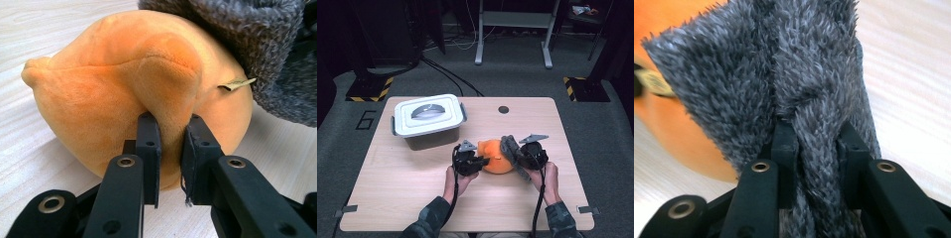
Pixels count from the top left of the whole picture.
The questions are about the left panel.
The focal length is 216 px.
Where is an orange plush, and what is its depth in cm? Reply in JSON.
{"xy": [157, 99], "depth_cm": 9.1}
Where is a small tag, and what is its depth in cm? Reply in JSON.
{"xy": [236, 83], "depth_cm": 11.2}
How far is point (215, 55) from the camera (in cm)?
10.7
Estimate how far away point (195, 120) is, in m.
0.099
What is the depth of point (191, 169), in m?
0.079
